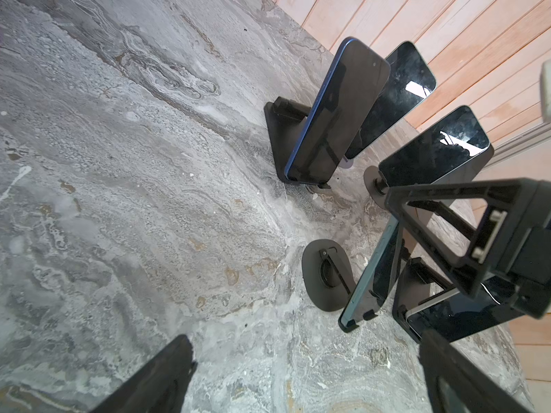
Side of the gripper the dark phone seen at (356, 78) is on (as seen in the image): right
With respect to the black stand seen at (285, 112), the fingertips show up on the right side of the frame.
